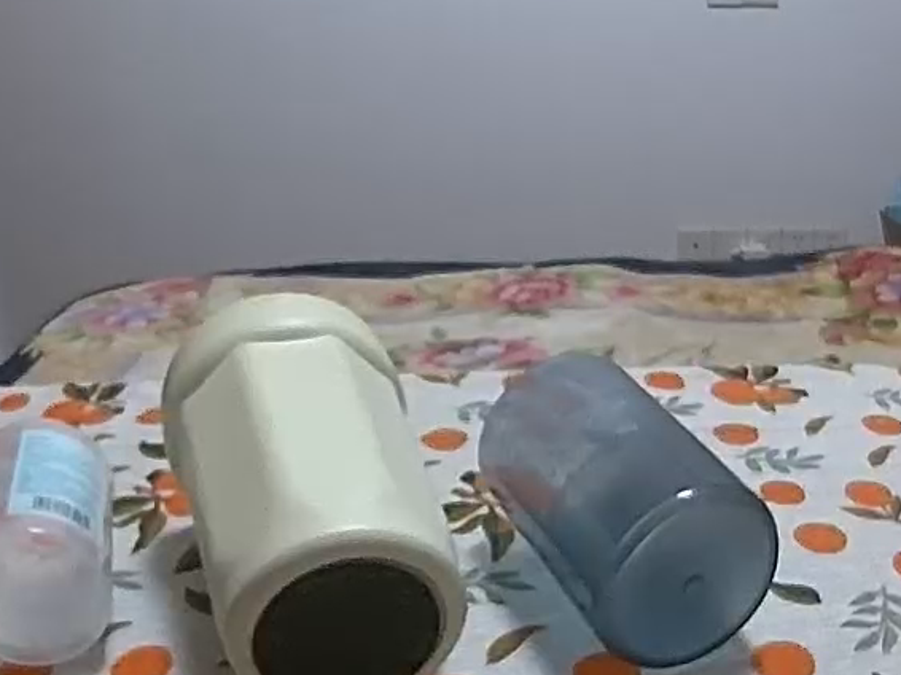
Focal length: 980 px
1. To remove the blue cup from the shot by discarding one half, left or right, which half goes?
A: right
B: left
A: right
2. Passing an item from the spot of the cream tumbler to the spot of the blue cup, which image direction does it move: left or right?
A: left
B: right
B: right
